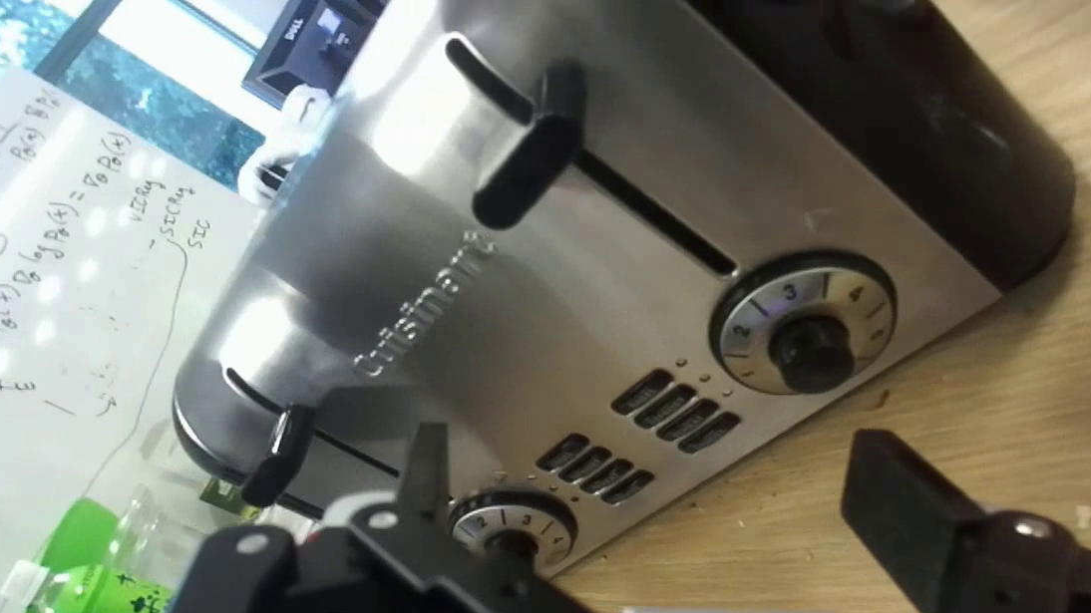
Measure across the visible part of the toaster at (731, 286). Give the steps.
Physical size ≈ 23.4 cm
Edges: (226, 286), (1015, 286)
Size in the image = 1015 − 226 = 789 px
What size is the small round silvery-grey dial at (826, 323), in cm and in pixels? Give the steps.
Physical size ≈ 4.8 cm
Edges: (714, 327), (895, 321)
Size in the image = √((895 − 714)² + (327 − 321)²) = 181 px
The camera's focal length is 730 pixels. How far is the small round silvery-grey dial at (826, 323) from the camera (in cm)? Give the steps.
Depth = focal length × physical size ÷ size in the image = 730 × 4.8 ÷ 181 = 19.4 cm
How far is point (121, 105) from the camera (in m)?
3.05
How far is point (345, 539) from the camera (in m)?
0.11
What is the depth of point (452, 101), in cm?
17.3
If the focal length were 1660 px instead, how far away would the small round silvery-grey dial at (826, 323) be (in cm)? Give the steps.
Depth = focal length × physical size ÷ size in the image = 1660 × 4.8 ÷ 181 = 44.0 cm
